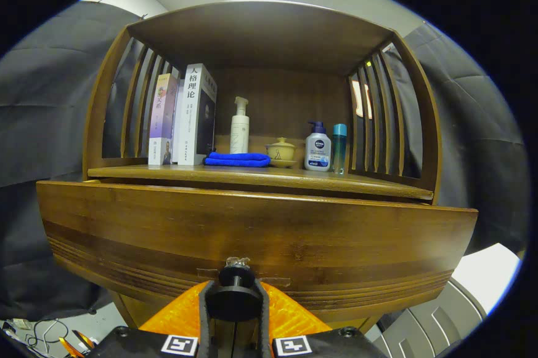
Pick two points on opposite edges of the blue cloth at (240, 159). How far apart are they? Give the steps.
Real size ~ 13.1 cm
Opposite edges: (205, 158), (269, 160)
Size in pixels = sqrt((269 - 205)**2 + (160 - 158)**2) = 64 px
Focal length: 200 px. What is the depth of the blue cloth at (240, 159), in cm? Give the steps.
Distance from the camera = focal length * real size / size in pixels = 200 * 13.1 / 64 = 40.9 cm
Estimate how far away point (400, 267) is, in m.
0.149
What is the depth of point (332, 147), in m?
0.447
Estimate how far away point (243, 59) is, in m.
0.431
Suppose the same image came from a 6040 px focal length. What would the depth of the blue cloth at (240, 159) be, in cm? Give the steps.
Distance from the camera = focal length * real size / size in pixels = 6040 * 13.1 / 64 = 1236.3 cm
